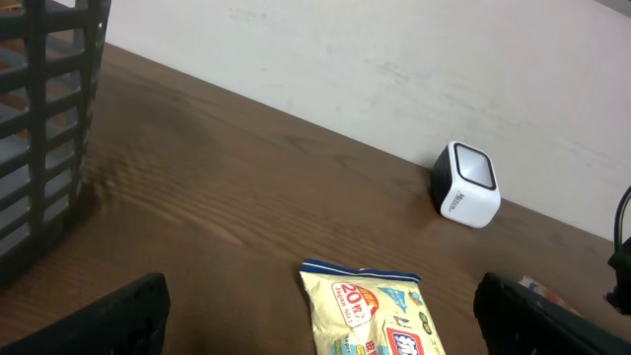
pointing at the yellow snack bag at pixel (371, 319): required horizontal and vertical move
A. left 4.3 centimeters / up 13.9 centimeters
B. left 4.3 centimeters / down 13.9 centimeters
C. right 4.3 centimeters / up 13.9 centimeters
D. right 4.3 centimeters / down 13.9 centimeters
D
If the gripper moves 5.9 centimeters in the direction it points, is it still short of the yellow snack bag, or not?
A. Yes
B. No
A
